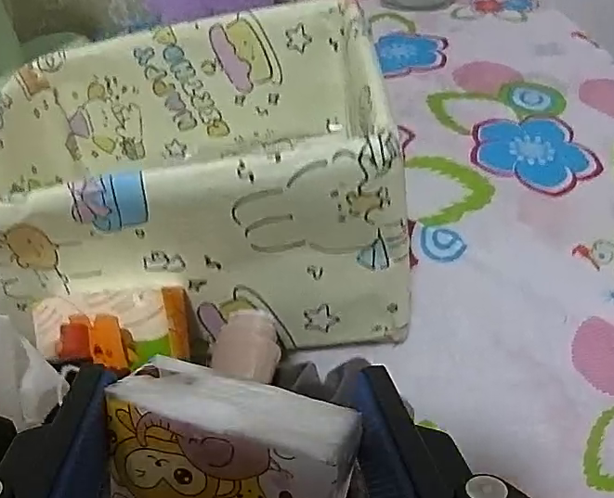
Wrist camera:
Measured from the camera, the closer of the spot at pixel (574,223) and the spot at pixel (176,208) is the spot at pixel (176,208).
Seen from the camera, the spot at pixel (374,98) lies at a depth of 19 cm.
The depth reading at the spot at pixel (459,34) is 47 cm.
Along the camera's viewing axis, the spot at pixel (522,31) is 46 cm out.
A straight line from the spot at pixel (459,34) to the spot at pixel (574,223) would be 26 cm long.
